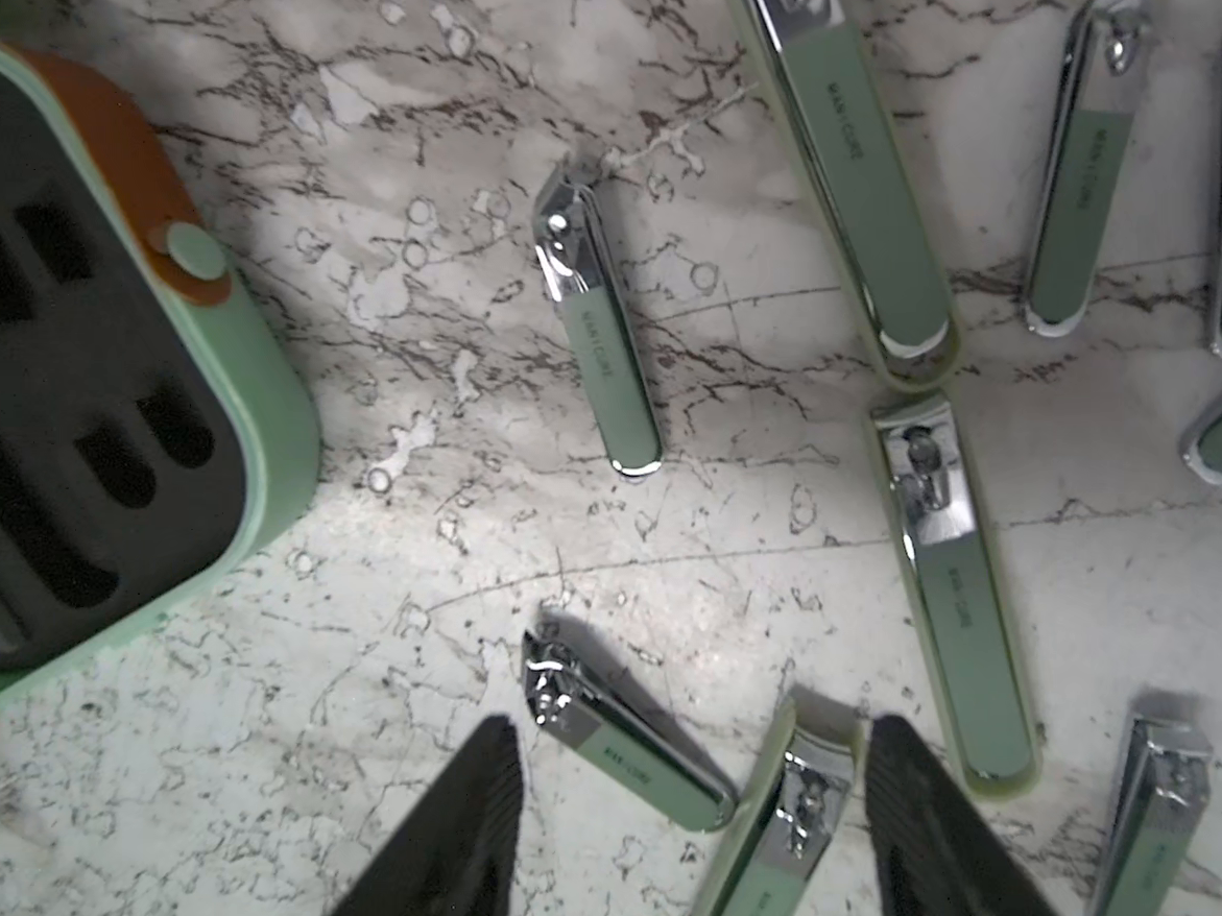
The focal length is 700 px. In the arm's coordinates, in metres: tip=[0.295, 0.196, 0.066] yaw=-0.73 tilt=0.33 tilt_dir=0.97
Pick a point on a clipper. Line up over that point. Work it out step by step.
Clipper: pixel (763, 852)
Spot straight below the gripper: (716, 579)
Error right in the image ≈ 0.011 m
Error up in the image ≈ -0.052 m
Image right, in the arm's axes = (cos(yaw), sin(yaw)) = (cos(-0.73), sin(-0.73)) = (0.745, -0.667)
Image up, in the arm's axes = (-sin(yaw), cos(yaw)) = (0.667, 0.745)
Move = error right * image right + error up * image up = 0.011 * (0.745, -0.667) + (-0.052) * (0.667, 0.745) = (-0.026, -0.046) m
New position = tip + move = (0.295, 0.196) + (-0.026, -0.046) = (0.269, 0.150) m
Length of the move = sqrt((-0.026)^2 + (-0.046)^2) = 0.053 m
Lined up before moving (within 0.02 m)? 0.053 >= 0.02, so no
